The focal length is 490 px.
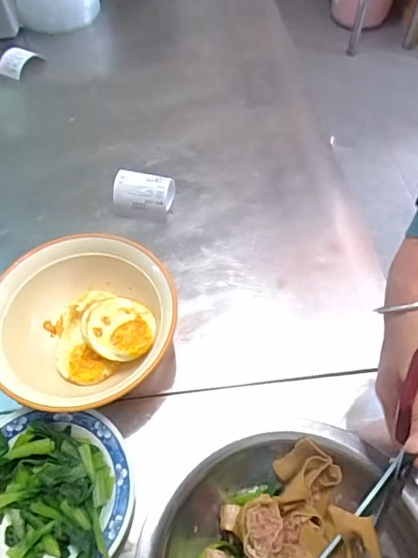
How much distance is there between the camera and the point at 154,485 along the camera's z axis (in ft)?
1.976

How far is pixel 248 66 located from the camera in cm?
87.0

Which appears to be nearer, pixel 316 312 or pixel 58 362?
pixel 58 362

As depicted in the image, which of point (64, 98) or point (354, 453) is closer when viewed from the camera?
point (354, 453)

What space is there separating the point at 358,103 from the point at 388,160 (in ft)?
0.867

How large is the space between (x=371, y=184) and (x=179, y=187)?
48.74 inches

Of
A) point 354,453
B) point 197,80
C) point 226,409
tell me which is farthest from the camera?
point 197,80

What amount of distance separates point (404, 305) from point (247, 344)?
0.936ft

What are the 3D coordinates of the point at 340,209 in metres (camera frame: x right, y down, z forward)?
(0.185, -0.098, 0.697)

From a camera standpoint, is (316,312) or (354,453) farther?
(316,312)

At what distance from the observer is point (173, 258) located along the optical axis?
2.167 ft

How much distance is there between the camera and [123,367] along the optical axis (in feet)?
1.761

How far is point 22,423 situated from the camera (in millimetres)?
497

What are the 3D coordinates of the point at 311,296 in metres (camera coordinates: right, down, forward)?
(0.133, 0.022, 0.641)

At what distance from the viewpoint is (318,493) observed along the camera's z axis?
48.3 cm

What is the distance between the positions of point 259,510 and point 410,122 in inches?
69.31

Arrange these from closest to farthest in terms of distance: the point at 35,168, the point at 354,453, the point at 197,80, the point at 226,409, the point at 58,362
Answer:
the point at 354,453, the point at 58,362, the point at 226,409, the point at 35,168, the point at 197,80

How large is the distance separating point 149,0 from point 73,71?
235mm

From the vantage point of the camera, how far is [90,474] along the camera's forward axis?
47.7cm

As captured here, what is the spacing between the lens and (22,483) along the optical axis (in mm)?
473

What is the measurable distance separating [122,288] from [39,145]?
0.336 m

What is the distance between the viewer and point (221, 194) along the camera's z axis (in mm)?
723

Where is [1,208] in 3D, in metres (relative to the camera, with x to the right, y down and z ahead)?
(-0.305, -0.104, 0.706)
